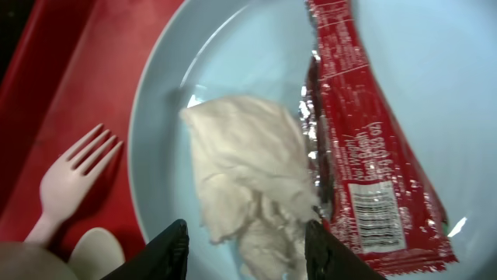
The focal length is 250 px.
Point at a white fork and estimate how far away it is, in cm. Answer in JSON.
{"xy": [67, 180], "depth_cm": 12.5}
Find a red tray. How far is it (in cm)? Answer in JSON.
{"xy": [67, 89], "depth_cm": 13.5}
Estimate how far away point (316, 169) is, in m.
0.103
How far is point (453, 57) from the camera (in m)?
0.103
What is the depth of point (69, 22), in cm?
13.0
